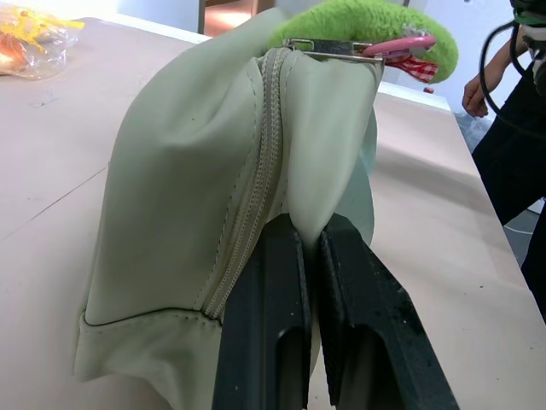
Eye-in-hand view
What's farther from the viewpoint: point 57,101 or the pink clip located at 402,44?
Point 57,101, it's more distant.
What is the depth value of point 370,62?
Roughly 11.0 centimeters.
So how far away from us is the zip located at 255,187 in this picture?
Its depth is about 10.0 centimeters.
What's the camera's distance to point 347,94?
About 9.8 centimeters.
